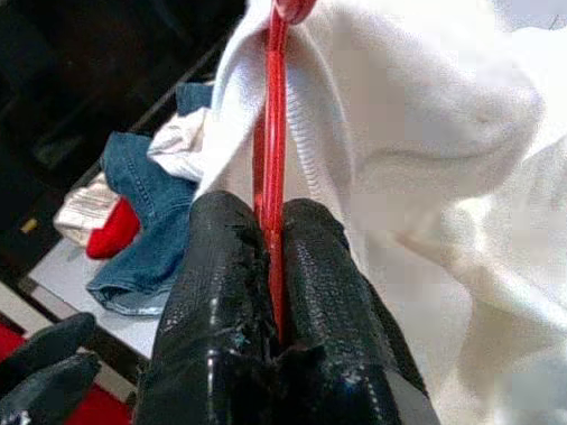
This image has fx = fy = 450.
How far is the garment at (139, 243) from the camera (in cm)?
57.5
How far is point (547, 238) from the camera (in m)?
0.234
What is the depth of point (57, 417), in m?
0.237
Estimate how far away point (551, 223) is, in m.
0.238
